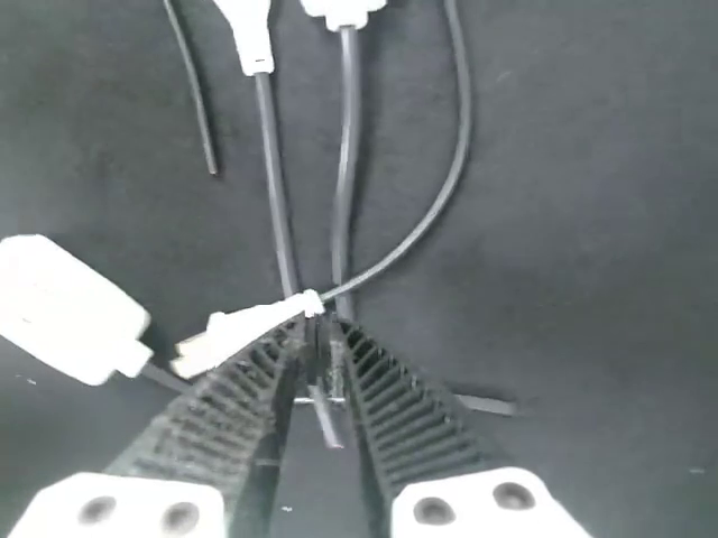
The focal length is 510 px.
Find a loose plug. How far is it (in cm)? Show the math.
Location: (241, 325)
Endpoints: (169, 362), (314, 290)
Apparent span = sqrt((314 - 169)**2 + (362 - 290)**2) = 162 px
True span ~ 5.9 cm
Distance = focal length * true span / apparent span = 510 * 5.9 / 162 = 18.6 cm
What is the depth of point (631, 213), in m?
0.171
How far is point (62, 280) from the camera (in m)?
0.170
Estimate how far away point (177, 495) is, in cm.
7.5
